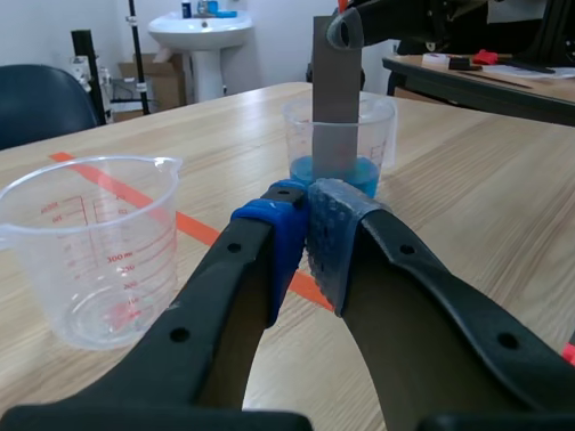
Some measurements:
Operator: Could you estimate how far the point at [232, 311] is from the camera in metres? Answer in JSON.
Robot: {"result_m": 0.074}
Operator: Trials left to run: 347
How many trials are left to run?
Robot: 347 trials
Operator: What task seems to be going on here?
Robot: The robot seems to be working with measuring cups, perhaps to move or pour the blue contents of one.
Operator: What's the depth of the point at [334, 96] in this frame in metres? Answer in JSON.
Robot: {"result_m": 0.352}
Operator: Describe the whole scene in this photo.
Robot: A black gripper with blue-covered fingertips reaches over a light wooden table marked with a strip of red tape. A clear plastic measuring cup stands on the left, and another cup holding something blue sits further back, with a flat grey piece in front of it near a second dark arm. A white sink and a cardboard box are visible in the background.
